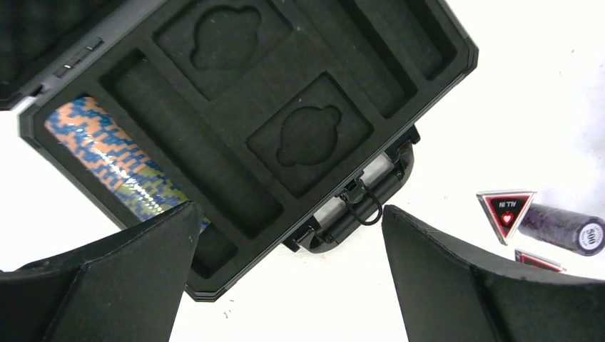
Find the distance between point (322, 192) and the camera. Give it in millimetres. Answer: 267 millimetres.
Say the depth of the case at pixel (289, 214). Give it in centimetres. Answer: 26 centimetres.
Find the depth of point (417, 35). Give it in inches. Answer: 11 inches.
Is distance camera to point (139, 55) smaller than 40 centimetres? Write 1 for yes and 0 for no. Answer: 1
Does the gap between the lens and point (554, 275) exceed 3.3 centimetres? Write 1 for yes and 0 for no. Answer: 1
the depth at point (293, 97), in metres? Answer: 0.25 metres.
